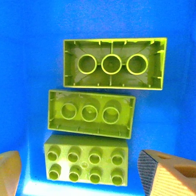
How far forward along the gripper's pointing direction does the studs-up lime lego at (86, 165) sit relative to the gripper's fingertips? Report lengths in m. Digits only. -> 0.02
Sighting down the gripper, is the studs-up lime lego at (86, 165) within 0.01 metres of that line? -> no
